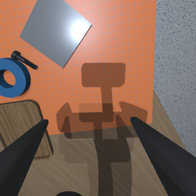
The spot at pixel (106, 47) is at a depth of 8.3 inches.
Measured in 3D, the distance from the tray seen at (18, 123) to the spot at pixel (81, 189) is 9.4 inches.
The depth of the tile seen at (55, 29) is 7.5 inches.
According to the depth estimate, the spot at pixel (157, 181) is 13.2 inches from the camera.
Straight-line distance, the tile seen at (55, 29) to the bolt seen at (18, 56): 2.9 inches.
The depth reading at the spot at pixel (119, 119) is 10.3 inches.
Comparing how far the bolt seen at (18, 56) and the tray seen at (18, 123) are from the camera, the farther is the tray.
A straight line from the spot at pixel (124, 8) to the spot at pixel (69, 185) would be 15.9 inches long.
